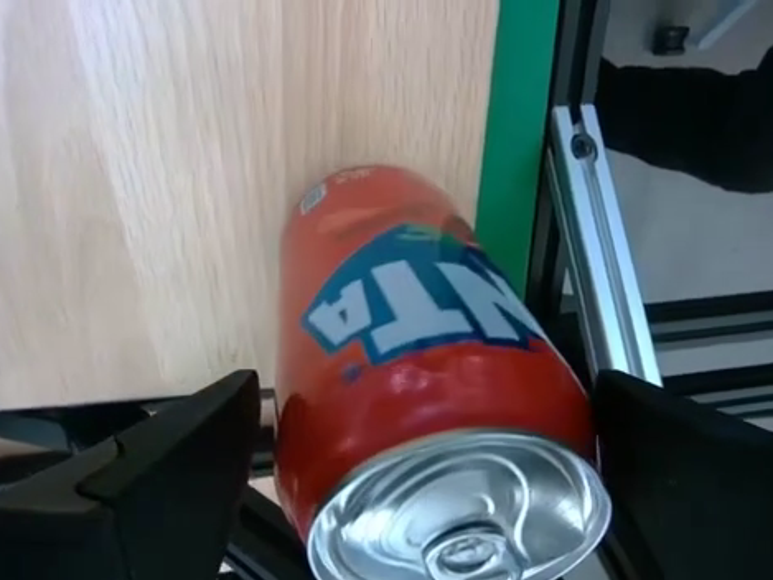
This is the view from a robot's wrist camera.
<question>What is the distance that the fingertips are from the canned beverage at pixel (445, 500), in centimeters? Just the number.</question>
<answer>2.4</answer>
